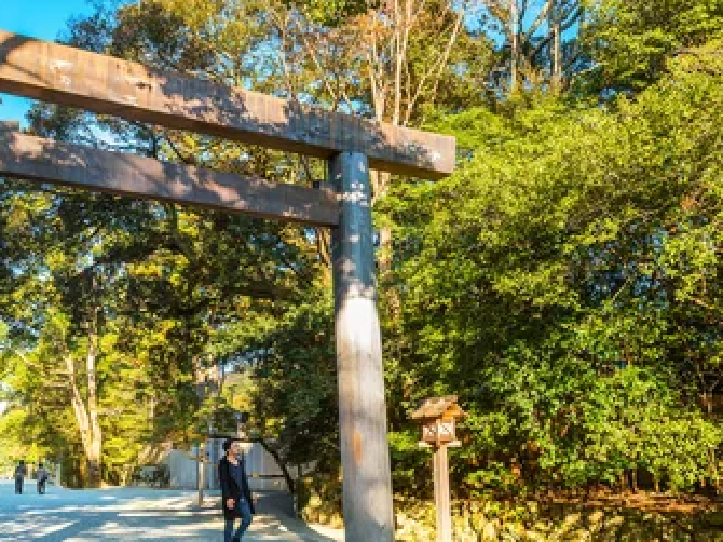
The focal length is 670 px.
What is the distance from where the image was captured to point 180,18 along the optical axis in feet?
38.6

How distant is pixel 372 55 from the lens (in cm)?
1247

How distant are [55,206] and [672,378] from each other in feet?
32.0

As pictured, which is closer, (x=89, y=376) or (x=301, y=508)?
(x=301, y=508)

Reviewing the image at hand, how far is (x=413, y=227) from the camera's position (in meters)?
10.5

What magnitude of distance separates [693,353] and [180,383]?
30.8ft

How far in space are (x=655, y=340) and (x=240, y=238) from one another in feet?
20.8

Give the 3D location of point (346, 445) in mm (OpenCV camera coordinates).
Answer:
(-170, 1737, 6574)

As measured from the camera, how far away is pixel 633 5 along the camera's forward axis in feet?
37.7

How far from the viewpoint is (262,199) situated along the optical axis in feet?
22.3

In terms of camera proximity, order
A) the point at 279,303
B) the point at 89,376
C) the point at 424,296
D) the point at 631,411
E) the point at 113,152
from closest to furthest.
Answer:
1. the point at 113,152
2. the point at 631,411
3. the point at 424,296
4. the point at 279,303
5. the point at 89,376

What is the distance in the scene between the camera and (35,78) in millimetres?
5375

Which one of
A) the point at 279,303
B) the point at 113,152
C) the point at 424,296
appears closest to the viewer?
the point at 113,152

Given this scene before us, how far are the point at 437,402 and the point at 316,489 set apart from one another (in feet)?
15.2

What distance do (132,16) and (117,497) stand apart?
1160 cm

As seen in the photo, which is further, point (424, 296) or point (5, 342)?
point (5, 342)

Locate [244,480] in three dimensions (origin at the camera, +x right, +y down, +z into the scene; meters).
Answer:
(-1.28, 2.28, 7.05)

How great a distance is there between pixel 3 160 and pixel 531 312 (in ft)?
21.7

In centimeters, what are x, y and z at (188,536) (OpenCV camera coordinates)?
(-219, 337, 808)

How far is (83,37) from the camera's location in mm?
11444

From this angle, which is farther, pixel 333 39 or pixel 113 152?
pixel 333 39

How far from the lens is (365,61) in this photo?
12.8m

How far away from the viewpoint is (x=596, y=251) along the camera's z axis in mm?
8669
